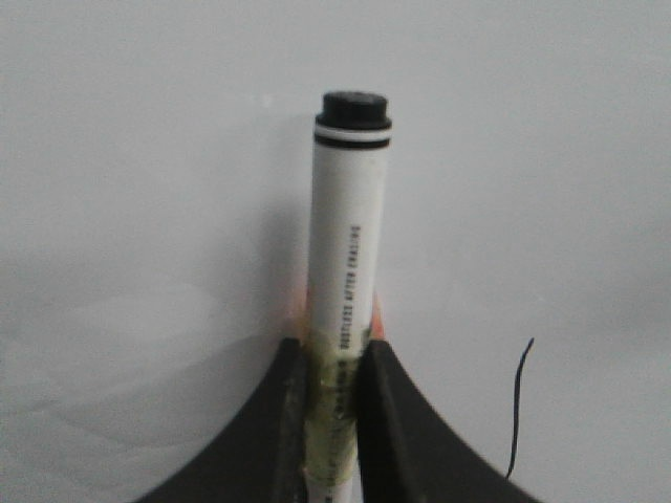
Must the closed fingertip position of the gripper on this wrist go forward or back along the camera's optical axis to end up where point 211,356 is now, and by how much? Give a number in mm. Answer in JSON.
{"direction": "forward", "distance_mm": 21}

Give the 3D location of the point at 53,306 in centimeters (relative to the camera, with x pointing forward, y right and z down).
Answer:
(11.5, -6.2, 1.7)

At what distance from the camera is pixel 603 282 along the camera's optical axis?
0.172m

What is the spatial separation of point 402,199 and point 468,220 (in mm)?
23

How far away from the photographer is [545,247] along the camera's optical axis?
156mm

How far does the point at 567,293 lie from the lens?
0.551ft

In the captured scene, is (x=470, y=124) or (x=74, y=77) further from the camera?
(x=470, y=124)

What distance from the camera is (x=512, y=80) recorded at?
0.131 metres

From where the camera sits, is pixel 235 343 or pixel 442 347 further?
pixel 442 347

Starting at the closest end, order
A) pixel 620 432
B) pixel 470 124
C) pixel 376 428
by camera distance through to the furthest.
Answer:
pixel 376 428 → pixel 470 124 → pixel 620 432

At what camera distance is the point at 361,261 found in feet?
0.333

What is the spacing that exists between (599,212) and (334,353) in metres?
0.100

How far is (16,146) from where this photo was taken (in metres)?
0.100

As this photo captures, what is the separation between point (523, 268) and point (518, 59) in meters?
0.061

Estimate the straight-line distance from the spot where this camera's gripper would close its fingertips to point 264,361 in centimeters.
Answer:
3.1

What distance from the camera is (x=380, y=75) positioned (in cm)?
11.8

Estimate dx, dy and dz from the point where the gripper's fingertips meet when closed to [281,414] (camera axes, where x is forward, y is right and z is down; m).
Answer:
(-0.035, -0.008, -0.004)

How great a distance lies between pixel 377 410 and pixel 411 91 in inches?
2.88

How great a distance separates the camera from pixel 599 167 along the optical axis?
0.152 metres

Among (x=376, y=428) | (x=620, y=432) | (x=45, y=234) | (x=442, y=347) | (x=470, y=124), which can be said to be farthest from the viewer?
(x=620, y=432)

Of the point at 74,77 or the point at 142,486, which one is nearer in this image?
the point at 74,77

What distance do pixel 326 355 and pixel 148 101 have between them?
0.208 feet

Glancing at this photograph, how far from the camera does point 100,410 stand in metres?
0.135

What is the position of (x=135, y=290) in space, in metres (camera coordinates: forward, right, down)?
(0.119, -0.046, 0.014)

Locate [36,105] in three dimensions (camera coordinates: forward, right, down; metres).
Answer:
(0.098, -0.056, -0.024)

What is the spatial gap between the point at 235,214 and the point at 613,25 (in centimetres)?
10.9

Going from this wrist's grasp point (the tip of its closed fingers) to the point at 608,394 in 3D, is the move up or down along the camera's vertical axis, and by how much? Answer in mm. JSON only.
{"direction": "down", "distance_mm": 31}
